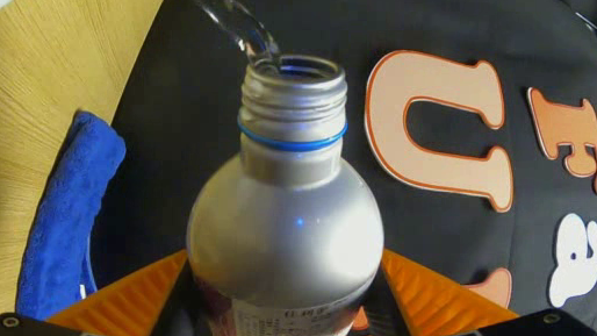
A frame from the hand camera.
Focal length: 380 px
[request] the depth at the spot at (461, 149)? Answer in meters. Reply in plain English.
[reply] In this image, the depth of the spot at (461, 149) is roughly 0.578 meters.
[request] Please report the distance between the lens and the spot at (566, 231). Answer in meters. Reply in plain English.
[reply] Along the camera's viewing axis, the spot at (566, 231) is 0.622 meters out.
[request] Depth estimate for the spot at (137, 88), please. Answer in meters. Reply in plain English.
[reply] Along the camera's viewing axis, the spot at (137, 88) is 0.497 meters out.
[request] is the spot at (266, 147) closer than 0.04 meters to the camera
(Y/N)
[reply] N
[request] How much more distant from the viewpoint is the spot at (398, 134) than the bottle near (286, 227)? Answer in meters. Reply in plain English.
[reply] With the bottle near (286, 227) set to zero depth, the spot at (398, 134) sits at 0.460 meters.
